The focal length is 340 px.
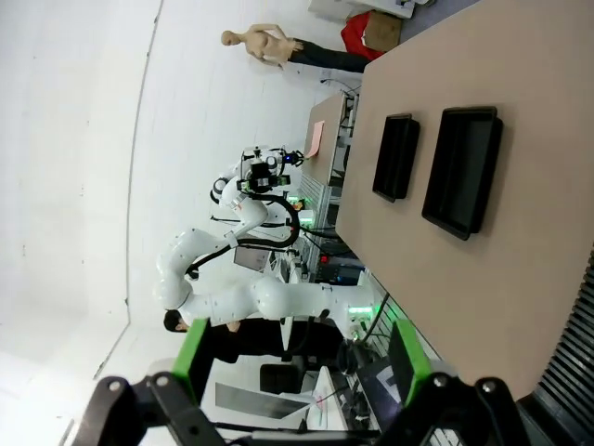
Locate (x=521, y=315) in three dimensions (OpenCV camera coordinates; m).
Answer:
(0.268, 0.099, 0.323)

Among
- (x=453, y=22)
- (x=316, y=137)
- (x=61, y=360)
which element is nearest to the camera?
(x=453, y=22)

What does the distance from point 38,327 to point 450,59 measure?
443.8 centimetres

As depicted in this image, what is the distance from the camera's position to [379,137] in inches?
33.88

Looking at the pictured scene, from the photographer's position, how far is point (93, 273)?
3438 mm

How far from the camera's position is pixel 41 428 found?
179.8 centimetres

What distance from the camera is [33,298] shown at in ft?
10.85

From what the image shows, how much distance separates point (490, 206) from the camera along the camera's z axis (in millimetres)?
411

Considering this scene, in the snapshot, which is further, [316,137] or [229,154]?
[229,154]

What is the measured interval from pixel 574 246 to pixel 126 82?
3823 millimetres

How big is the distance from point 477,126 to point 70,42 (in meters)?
4.12

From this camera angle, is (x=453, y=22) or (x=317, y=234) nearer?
(x=453, y=22)

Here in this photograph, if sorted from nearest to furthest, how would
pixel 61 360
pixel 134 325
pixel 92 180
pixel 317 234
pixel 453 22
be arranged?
pixel 453 22 < pixel 317 234 < pixel 61 360 < pixel 92 180 < pixel 134 325

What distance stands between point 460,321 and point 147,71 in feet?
12.08

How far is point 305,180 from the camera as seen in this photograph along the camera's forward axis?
274.0 centimetres

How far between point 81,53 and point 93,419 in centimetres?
410.2

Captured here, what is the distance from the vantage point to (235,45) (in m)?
3.17

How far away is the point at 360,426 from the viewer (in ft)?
3.15

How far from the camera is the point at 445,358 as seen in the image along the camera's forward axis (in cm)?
45.7

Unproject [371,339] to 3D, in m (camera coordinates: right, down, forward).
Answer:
(0.241, 0.345, 1.012)

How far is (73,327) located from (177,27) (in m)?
3.68

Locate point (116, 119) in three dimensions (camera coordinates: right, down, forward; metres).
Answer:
(-1.949, -1.222, 3.069)

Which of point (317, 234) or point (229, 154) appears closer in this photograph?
point (317, 234)
